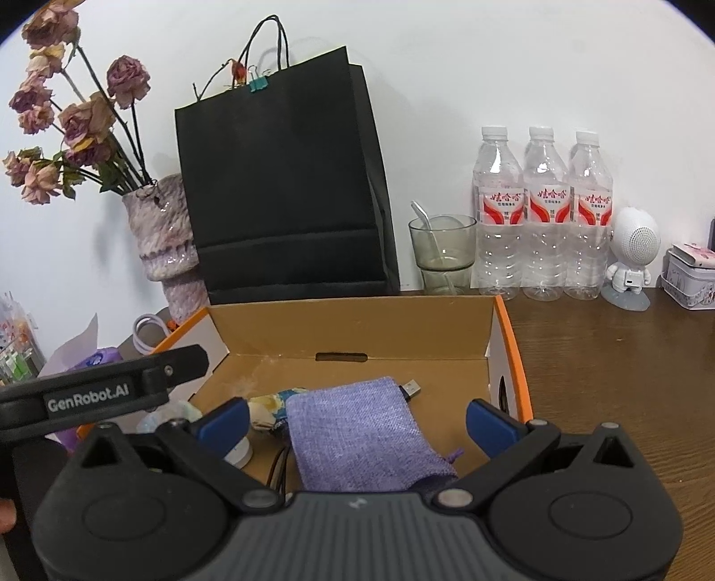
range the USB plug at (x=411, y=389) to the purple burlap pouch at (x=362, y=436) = 7.1 cm.
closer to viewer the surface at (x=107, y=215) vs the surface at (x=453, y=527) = The surface at (x=453, y=527).
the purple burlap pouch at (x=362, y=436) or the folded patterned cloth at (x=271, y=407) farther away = The folded patterned cloth.
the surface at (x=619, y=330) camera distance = 31.5 cm.
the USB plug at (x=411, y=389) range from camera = 28.6 cm.
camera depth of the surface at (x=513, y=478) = 6.2 cm.
